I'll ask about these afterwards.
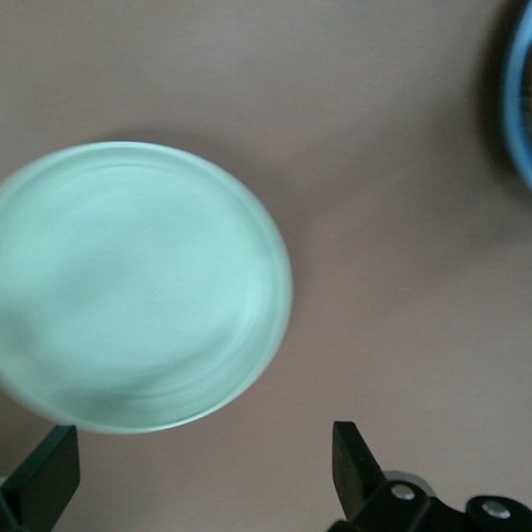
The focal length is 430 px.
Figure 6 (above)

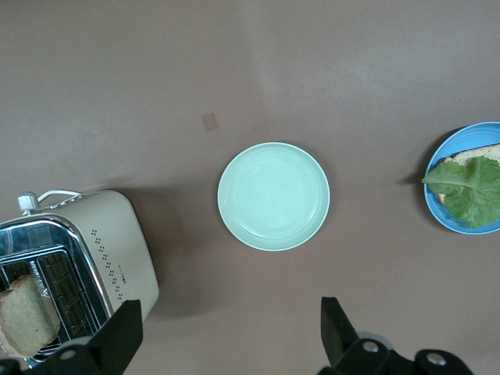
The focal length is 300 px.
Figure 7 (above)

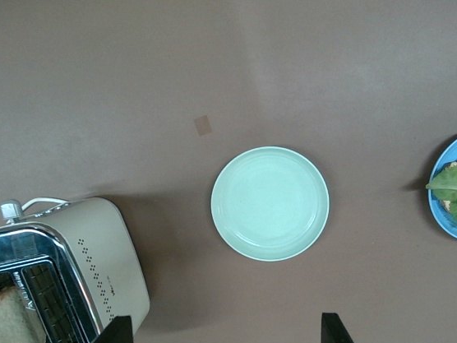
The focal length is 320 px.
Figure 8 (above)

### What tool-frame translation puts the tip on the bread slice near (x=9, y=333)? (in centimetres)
left: 29.9 centimetres; down: 13.0 centimetres; forward: 23.2 centimetres

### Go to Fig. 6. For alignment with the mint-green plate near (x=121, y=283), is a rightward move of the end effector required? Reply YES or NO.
NO

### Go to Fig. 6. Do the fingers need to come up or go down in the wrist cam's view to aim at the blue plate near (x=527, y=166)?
up

